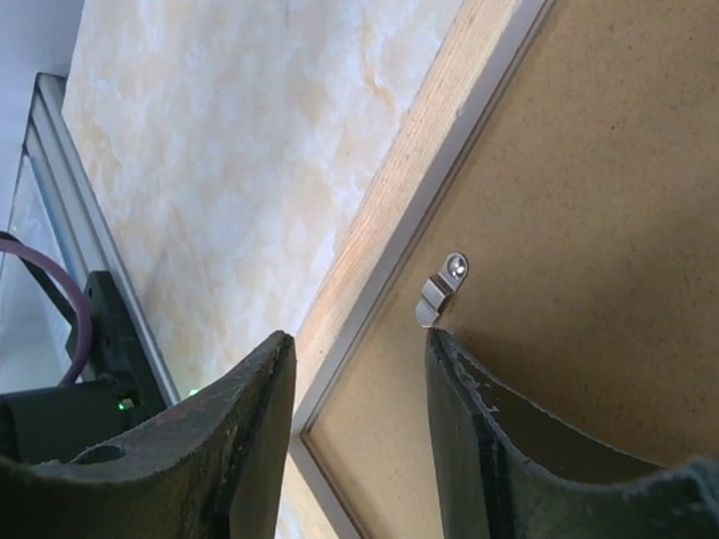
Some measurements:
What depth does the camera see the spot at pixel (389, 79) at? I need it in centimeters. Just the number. 17.7
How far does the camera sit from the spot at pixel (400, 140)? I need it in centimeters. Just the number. 14.8
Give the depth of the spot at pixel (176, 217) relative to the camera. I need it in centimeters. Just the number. 29.1
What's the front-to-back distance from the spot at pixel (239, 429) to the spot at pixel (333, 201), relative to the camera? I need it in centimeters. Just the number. 11.1
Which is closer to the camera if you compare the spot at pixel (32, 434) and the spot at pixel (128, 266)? spot at pixel (32, 434)
